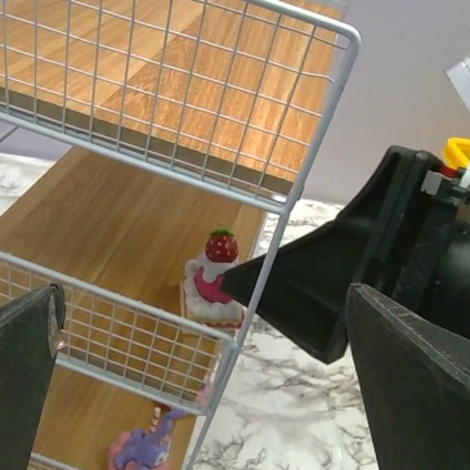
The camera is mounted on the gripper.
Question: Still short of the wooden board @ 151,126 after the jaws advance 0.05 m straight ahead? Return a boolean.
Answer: true

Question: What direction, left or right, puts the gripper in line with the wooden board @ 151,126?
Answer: Left, I think.

